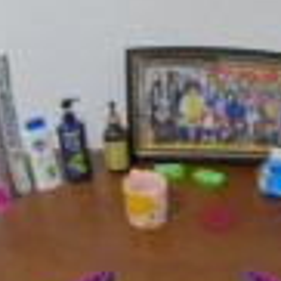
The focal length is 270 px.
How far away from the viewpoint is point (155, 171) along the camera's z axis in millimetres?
769

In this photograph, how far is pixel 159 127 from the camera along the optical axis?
0.82 m

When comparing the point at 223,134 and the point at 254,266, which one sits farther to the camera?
the point at 223,134

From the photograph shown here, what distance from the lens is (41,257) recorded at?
522 millimetres

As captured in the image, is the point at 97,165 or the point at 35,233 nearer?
the point at 35,233

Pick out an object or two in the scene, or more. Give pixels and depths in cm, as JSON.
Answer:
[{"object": "orange cup", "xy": [146, 199], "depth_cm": 54.2}, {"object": "counter", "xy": [180, 266], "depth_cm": 47.5}]

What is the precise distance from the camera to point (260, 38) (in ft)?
2.40

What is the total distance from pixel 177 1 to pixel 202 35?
5.21 inches

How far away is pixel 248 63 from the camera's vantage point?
0.73 m

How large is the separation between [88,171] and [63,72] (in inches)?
14.20

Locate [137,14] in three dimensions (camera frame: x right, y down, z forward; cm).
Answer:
(-2.1, -39.5, 77.6)

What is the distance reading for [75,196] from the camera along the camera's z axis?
72.9cm

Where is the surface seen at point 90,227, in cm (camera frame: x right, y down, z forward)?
(-12.1, 19.9, 60.8)

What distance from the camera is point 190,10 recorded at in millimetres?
743

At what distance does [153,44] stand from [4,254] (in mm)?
713

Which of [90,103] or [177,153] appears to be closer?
[177,153]

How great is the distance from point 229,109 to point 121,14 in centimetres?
44.9

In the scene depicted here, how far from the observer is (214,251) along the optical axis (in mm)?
498
